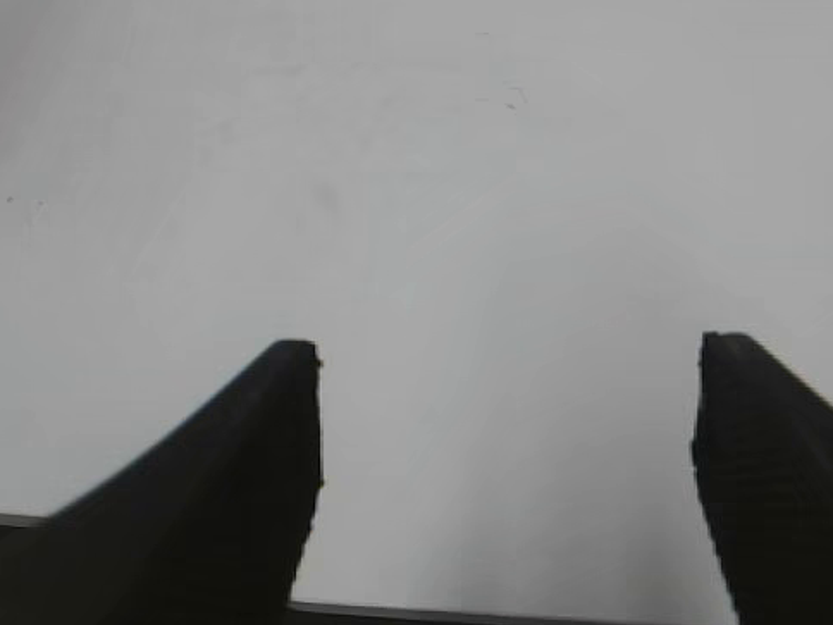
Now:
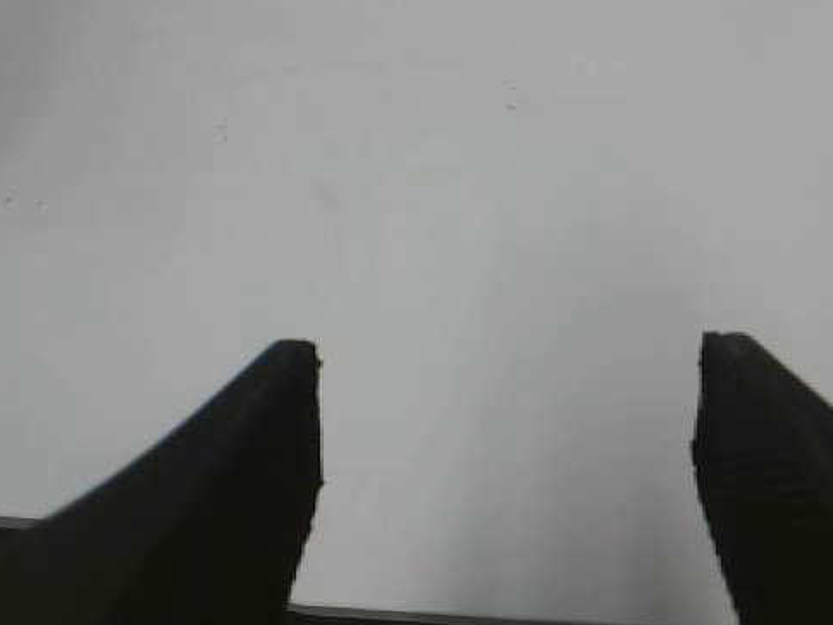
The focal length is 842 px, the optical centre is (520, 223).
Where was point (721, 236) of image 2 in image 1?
[721, 237]
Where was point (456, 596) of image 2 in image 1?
[457, 595]
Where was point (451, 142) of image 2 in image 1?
[452, 141]
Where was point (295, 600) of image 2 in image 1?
[296, 597]
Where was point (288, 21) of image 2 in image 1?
[289, 20]
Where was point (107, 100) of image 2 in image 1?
[108, 99]
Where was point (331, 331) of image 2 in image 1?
[332, 330]
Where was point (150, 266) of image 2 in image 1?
[152, 265]
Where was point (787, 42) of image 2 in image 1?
[787, 42]
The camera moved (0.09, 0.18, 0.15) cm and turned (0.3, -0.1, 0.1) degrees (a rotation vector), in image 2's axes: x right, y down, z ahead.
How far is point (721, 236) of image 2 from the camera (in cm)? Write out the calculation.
Same point in image 1: (721, 237)
Lens distortion: small
Corrected for the turn = (721, 237) rotated by (-0.3, 0.1, -0.1) degrees = (723, 241)
Shift in y = 241 − 236 = 5 px, too small to triangulate
Estimated depth ≈ 39.9 cm
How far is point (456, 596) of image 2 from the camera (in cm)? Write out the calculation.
Same point in image 1: (457, 595)
Lens distortion: small
Corrected for the turn = (457, 595) rotated by (-0.3, 0.1, -0.1) degrees = (459, 600)
Shift in y = 600 − 596 = 4 px, too small to triangulate
Estimated depth ≈ 30.1 cm
